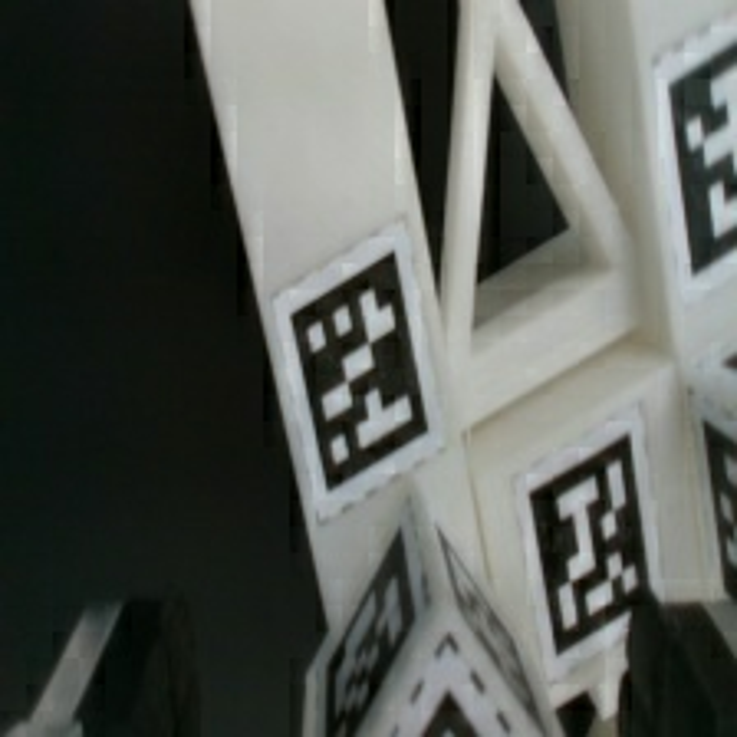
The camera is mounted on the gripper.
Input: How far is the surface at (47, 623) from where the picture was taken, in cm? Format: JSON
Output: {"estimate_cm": 19.2}
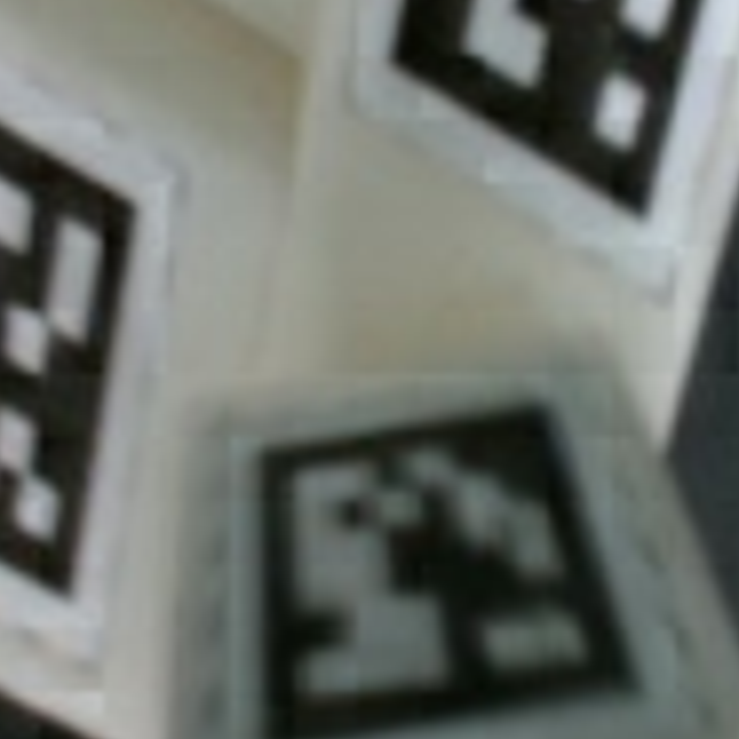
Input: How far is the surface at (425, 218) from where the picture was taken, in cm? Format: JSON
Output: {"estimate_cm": 9.0}
